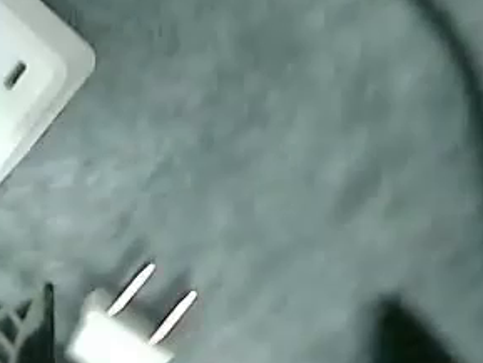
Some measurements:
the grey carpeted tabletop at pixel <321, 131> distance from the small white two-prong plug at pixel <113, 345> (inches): 2.7
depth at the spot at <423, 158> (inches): 6.6
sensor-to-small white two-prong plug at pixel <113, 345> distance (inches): 6.8
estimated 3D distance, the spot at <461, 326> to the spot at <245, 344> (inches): 1.9
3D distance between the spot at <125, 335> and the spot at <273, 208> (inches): 1.8
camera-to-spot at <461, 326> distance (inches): 7.1
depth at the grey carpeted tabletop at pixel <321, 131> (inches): 6.4
